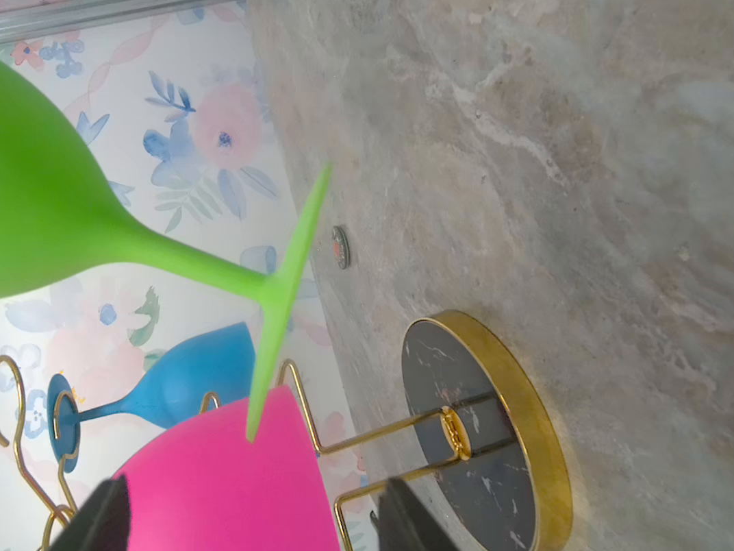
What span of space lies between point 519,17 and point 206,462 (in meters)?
0.235

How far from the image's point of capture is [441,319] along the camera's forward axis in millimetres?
346

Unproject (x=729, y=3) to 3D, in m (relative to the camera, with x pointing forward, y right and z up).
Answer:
(0.167, 0.105, 0.078)

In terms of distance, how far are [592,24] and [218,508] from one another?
0.228 m

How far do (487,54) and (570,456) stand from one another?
20.5 cm

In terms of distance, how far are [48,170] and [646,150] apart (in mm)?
211

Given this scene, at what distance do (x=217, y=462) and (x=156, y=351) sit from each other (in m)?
0.561

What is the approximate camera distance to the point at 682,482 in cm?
23.1

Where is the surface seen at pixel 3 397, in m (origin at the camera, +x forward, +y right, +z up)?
(0.591, -0.539, -0.175)

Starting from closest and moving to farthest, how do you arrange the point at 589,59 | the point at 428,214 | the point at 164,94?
1. the point at 589,59
2. the point at 428,214
3. the point at 164,94

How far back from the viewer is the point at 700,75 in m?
0.180

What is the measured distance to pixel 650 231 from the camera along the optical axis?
21.1cm

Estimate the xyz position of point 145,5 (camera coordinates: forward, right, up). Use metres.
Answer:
(0.704, -0.381, 0.439)

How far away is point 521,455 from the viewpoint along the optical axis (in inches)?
11.62

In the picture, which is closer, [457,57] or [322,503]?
[322,503]

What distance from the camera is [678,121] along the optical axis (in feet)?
0.623

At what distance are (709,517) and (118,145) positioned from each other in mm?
765

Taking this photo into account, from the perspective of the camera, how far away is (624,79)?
20.2 cm

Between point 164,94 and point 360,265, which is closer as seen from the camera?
point 360,265

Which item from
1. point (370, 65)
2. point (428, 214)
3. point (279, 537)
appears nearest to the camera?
point (279, 537)

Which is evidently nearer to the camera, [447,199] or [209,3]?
[447,199]

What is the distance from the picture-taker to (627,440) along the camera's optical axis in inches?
9.87

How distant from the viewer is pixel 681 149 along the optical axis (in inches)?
7.55
